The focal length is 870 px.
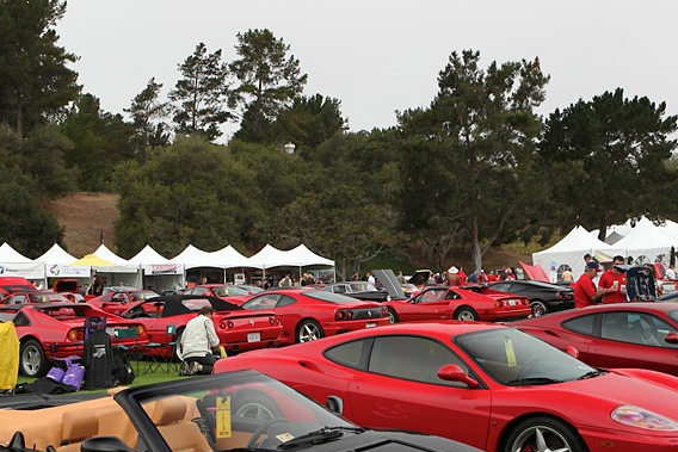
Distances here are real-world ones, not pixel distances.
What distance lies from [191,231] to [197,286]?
33.2m

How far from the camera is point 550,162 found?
224ft

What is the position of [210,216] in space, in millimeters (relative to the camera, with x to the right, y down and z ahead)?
(-9107, -632, 62744)

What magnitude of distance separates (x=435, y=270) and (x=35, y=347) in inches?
2096

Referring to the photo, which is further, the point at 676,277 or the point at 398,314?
the point at 676,277

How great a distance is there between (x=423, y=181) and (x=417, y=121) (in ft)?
15.4

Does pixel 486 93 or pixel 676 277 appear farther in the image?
pixel 486 93

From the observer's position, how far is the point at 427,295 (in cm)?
2292

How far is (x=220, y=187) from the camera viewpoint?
6683 cm

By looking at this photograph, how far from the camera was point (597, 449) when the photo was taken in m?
5.58

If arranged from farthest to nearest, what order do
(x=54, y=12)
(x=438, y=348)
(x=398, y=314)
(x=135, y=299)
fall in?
(x=54, y=12) → (x=135, y=299) → (x=398, y=314) → (x=438, y=348)

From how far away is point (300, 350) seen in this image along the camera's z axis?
755 cm

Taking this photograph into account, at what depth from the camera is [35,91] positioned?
81.0m

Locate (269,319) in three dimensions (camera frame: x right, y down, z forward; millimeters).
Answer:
(-1292, 1738, 16148)

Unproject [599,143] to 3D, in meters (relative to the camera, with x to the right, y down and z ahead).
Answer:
(21.04, -6.64, 69.36)

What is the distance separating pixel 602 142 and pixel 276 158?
26887 mm

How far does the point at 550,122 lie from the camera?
7217 cm

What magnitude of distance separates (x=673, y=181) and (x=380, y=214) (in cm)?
2461

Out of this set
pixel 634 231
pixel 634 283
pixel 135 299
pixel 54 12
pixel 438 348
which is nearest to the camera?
pixel 438 348

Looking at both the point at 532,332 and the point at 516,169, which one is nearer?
the point at 532,332

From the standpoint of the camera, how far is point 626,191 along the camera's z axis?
2629 inches

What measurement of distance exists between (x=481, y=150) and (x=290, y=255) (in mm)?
26453

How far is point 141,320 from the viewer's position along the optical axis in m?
16.6
